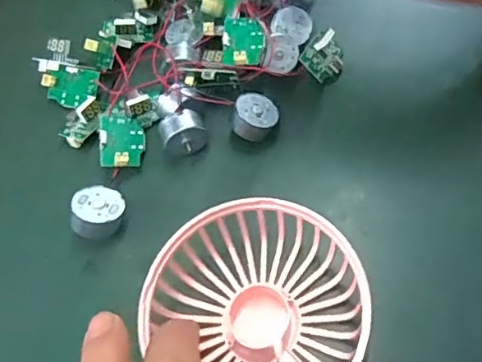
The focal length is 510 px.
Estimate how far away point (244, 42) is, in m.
0.280
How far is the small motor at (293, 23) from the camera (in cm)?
31.2
